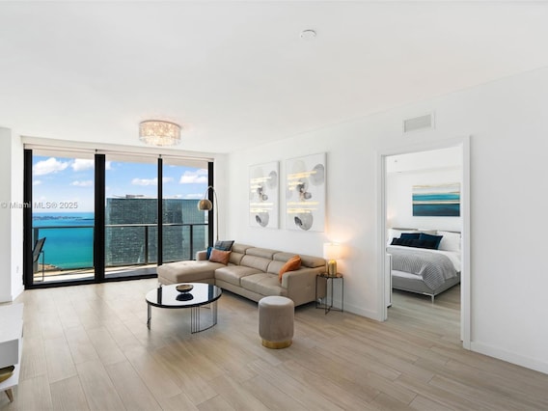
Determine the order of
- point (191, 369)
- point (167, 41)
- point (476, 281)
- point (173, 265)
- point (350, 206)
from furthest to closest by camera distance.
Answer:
point (173, 265), point (350, 206), point (476, 281), point (191, 369), point (167, 41)

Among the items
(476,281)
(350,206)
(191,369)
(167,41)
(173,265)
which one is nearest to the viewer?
(167,41)

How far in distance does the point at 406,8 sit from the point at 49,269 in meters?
7.10

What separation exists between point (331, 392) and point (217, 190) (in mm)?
5291

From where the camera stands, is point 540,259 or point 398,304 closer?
point 540,259

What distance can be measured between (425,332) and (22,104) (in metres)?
5.56

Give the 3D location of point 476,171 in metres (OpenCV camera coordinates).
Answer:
(2.09, -0.36, 3.11)

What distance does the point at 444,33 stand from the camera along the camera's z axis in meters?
2.14

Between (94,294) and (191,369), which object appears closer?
(191,369)

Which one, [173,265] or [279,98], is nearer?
[279,98]

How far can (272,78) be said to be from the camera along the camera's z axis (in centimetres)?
285

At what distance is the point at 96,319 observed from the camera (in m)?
3.74

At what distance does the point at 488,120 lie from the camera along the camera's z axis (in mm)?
3034

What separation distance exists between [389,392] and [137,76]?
11.5ft

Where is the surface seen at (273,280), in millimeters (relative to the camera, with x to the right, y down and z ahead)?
(-16, 1124, 4378)

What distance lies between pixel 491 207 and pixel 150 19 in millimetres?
3432

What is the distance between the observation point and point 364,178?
409 centimetres

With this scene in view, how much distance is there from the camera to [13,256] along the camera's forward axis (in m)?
4.57

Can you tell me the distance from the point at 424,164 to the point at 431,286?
10.3ft

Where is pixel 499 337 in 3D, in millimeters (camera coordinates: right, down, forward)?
(2202, 1292, 2950)

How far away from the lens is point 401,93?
3.26 meters

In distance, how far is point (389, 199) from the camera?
25.5 ft

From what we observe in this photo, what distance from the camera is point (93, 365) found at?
8.69 feet
